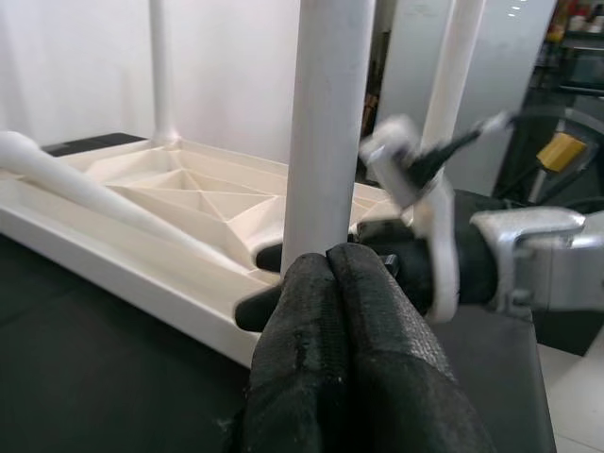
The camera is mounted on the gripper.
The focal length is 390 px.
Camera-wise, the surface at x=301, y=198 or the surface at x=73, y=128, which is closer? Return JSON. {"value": "surface at x=301, y=198"}
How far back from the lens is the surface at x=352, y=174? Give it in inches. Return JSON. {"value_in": 7.0}
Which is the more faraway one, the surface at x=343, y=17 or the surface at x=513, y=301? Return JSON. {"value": "surface at x=513, y=301"}
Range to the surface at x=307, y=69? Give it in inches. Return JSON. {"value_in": 6.2}
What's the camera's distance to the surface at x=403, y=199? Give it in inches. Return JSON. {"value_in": 7.9}
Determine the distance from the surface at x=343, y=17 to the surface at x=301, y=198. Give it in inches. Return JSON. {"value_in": 3.0}
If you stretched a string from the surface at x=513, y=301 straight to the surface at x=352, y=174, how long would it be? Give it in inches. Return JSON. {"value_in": 5.0}
